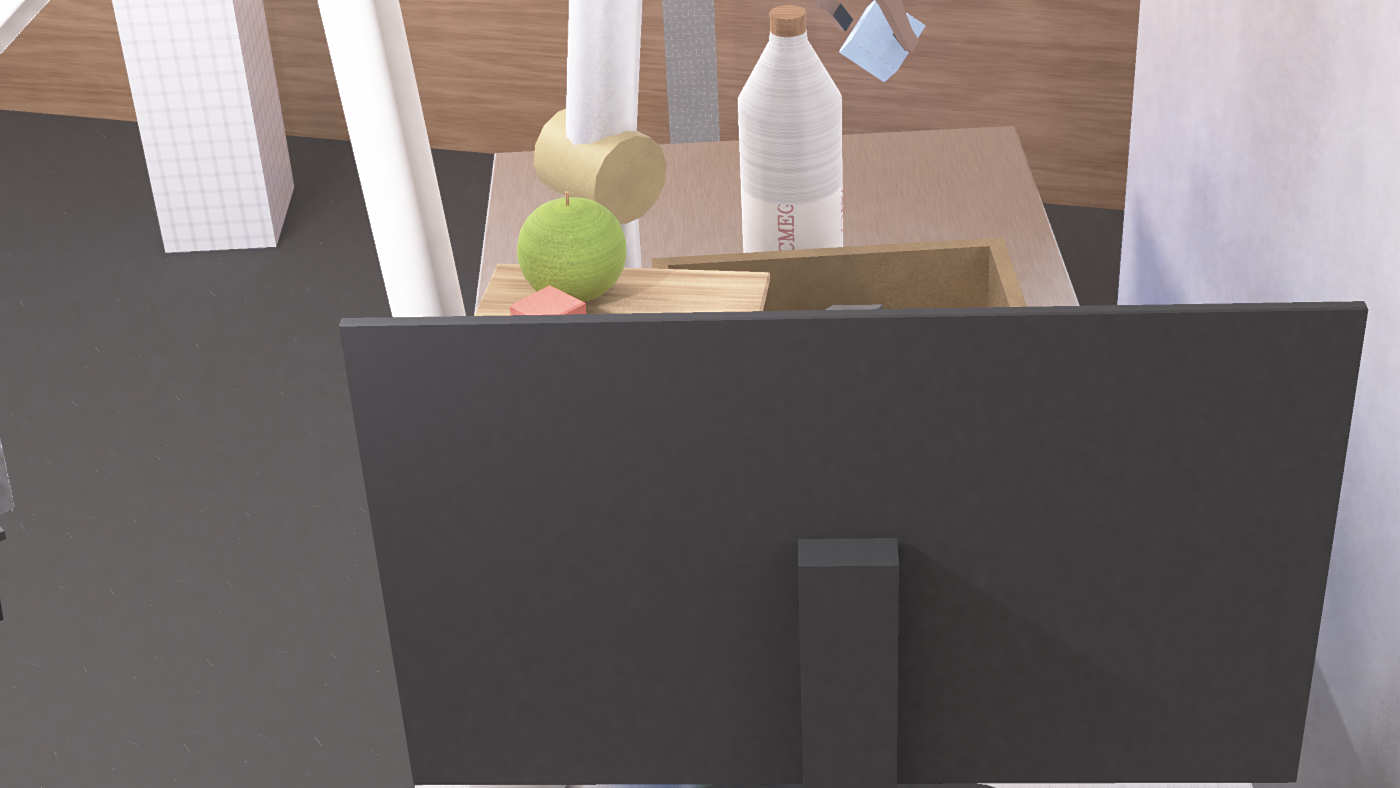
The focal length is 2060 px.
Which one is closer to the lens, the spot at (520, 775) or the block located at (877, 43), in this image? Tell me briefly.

Pretty sure it's the spot at (520, 775).

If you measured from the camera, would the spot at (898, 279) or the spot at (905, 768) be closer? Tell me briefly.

The spot at (905, 768) is in front.

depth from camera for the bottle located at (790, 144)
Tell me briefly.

The bottle located at (790, 144) sits about 1.72 metres away.

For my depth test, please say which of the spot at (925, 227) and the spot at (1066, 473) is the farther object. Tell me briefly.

The spot at (925, 227) is further away.

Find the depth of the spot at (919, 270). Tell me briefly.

The spot at (919, 270) sits about 1.76 metres away.

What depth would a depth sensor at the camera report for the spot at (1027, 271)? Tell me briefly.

1.95 metres, roughly.

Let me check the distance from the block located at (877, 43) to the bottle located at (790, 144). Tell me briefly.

Estimated: 0.25 metres.

